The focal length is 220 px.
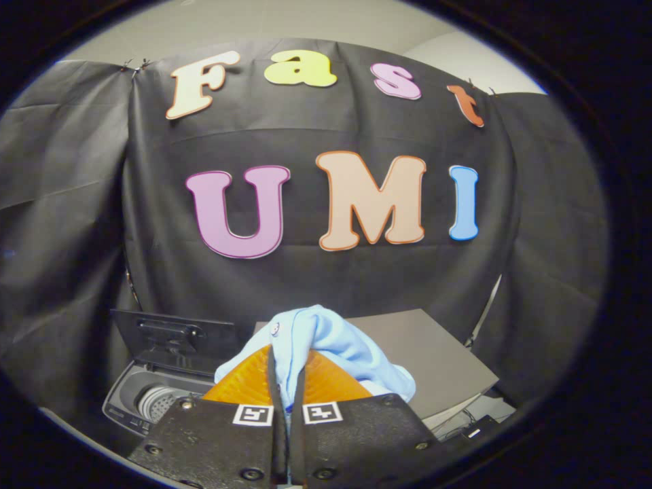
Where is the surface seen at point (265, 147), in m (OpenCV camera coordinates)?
(-0.151, -0.306, 0.535)

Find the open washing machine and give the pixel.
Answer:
(155, 401)

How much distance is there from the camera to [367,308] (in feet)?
2.244

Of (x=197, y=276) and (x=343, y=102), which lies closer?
(x=343, y=102)

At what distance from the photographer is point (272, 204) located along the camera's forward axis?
0.575 m

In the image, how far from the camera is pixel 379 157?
1.890 feet

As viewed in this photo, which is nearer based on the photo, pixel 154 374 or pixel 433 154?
pixel 154 374

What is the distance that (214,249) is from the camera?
1.972 feet

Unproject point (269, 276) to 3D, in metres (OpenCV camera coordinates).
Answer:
(-0.163, 0.107, 0.633)

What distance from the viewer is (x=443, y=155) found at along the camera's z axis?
1.968 ft

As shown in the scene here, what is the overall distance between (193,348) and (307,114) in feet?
2.474

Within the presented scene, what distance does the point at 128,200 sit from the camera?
46.4 centimetres

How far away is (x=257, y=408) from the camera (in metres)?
0.056

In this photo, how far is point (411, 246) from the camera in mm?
647

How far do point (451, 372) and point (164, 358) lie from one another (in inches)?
24.81

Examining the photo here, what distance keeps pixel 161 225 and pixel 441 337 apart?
2.682 ft

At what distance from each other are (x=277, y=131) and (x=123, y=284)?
73.9 centimetres
